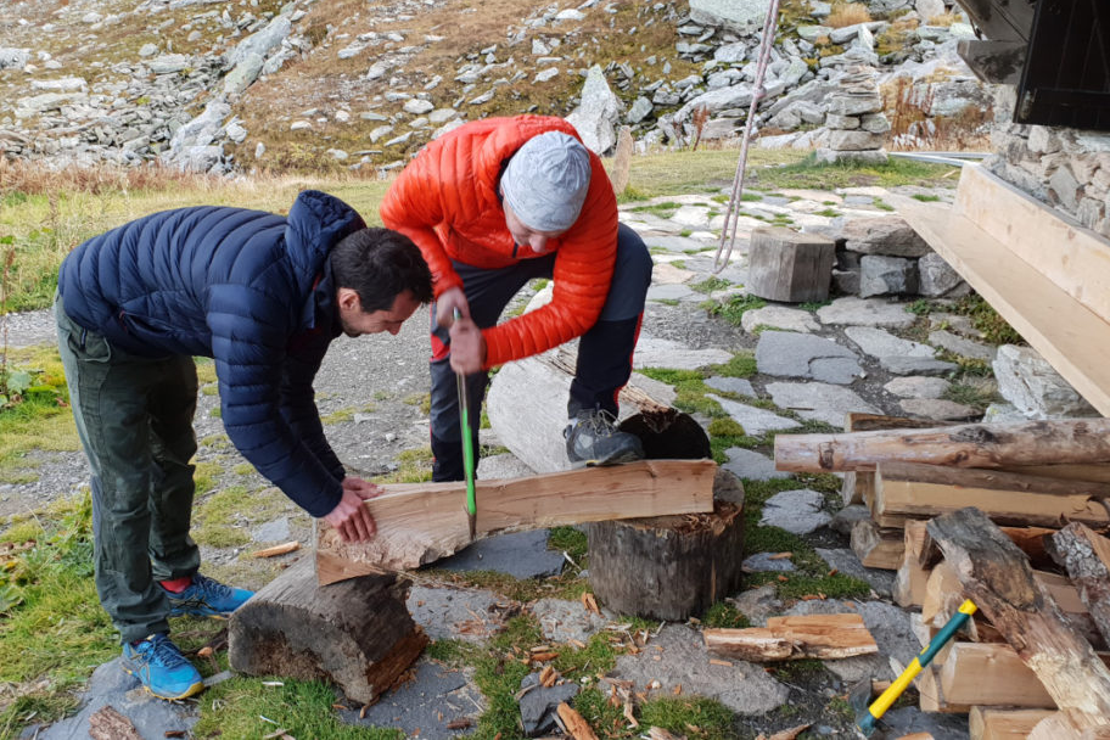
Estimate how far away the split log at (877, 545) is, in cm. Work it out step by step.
Endpoints: (850, 544), (904, 544)
True size ~ 23.6 cm
Size in pixels = 904 - 850 = 54 px
Focal length ~ 810 px
Distance from the camera = focal length * true size / size in pixels = 810 * 23.6 / 54 = 354.0 cm
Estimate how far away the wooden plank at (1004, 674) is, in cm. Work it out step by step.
Endpoints: (942, 693), (1050, 695)
True size ~ 33.4 cm
Size in pixels = sqrt((1050 - 942)**2 + (695 - 693)**2) = 108 px
Distance from the camera = focal length * true size / size in pixels = 810 * 33.4 / 108 = 250.5 cm
